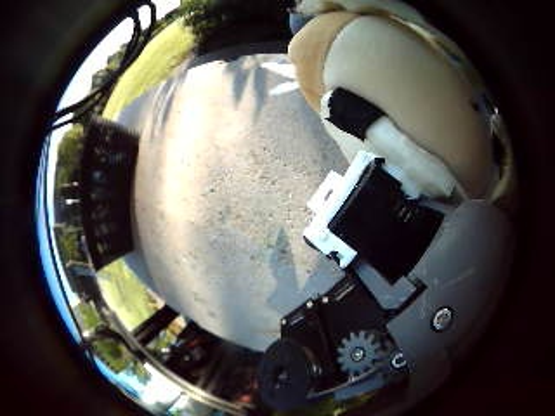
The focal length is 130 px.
more distant: pixel column 229, row 309 or pixel column 285, row 227 ... pixel column 229, row 309
pixel column 174, row 214 depth estimate ... 17.8 centimeters
pixel column 235, row 321 depth (from camera) ... 18.5 centimeters
pixel column 221, row 234 distance to camera ... 16.6 centimeters
3D dist pixel column 174, row 214 to pixel column 255, row 295 ... 17.9 centimeters
pixel column 255, row 295 depth estimate ... 16.7 centimeters
pixel column 266, row 305 observed depth ... 16.6 centimeters
